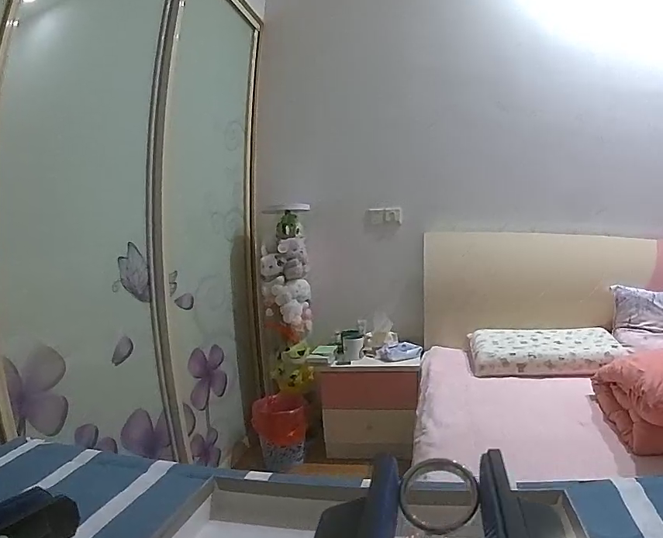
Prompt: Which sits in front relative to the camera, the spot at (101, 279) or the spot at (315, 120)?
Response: spot at (101, 279)

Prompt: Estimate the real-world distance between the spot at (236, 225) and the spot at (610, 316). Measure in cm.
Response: 185

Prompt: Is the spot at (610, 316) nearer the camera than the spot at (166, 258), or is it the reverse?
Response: spot at (166, 258)

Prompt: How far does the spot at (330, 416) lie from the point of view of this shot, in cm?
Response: 205

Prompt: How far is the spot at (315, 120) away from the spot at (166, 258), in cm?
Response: 113

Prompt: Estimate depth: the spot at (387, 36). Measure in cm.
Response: 229

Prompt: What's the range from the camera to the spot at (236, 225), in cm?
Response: 228

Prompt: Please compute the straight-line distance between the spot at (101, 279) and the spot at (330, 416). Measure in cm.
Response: 118

